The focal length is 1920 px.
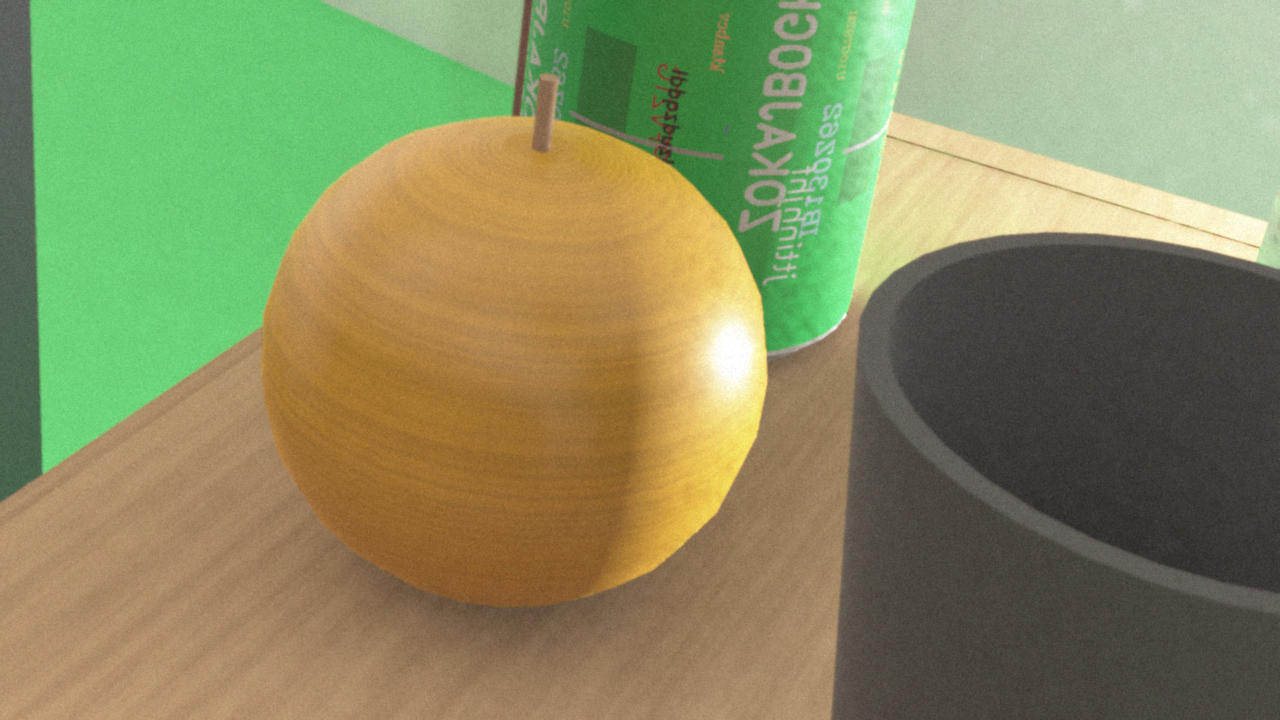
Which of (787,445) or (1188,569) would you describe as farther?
(787,445)

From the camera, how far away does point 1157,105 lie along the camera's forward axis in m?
2.939

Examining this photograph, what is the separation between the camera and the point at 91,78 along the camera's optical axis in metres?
3.524

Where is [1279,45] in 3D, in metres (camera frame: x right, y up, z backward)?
(0.930, 0.457, -2.792)

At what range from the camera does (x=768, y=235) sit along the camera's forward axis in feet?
1.073

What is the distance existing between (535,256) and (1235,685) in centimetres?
10.8

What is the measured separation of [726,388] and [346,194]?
0.057 metres

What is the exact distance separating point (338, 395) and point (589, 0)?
0.327 feet

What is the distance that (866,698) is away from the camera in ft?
0.633

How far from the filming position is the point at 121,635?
0.851 ft

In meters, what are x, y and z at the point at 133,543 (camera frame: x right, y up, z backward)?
(-0.073, -0.026, -0.277)

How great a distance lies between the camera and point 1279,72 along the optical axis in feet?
9.203

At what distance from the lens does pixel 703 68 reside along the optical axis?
0.310 m

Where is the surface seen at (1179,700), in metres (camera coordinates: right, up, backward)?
(0.046, -0.029, -0.164)

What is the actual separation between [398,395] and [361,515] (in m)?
0.020

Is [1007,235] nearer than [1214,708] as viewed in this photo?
No

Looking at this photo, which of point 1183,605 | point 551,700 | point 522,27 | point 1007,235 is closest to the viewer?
point 1183,605

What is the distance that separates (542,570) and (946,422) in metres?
0.062

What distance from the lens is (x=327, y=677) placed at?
10.15 inches

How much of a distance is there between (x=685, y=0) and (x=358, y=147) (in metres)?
3.174

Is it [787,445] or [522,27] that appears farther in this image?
[522,27]

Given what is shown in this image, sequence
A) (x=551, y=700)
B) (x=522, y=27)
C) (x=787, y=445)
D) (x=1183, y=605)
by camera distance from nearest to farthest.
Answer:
(x=1183, y=605), (x=551, y=700), (x=787, y=445), (x=522, y=27)

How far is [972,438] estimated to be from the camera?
219 millimetres
